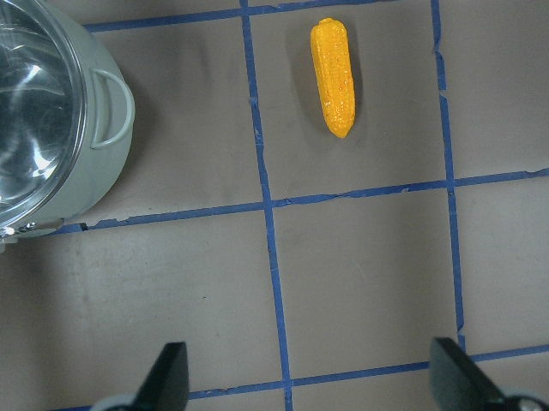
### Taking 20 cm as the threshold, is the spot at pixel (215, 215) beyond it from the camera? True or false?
True

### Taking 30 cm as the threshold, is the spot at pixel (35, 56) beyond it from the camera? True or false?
True

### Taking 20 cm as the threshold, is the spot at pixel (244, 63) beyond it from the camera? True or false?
True

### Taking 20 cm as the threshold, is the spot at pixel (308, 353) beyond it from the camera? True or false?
True

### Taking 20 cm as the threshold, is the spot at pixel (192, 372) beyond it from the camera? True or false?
True

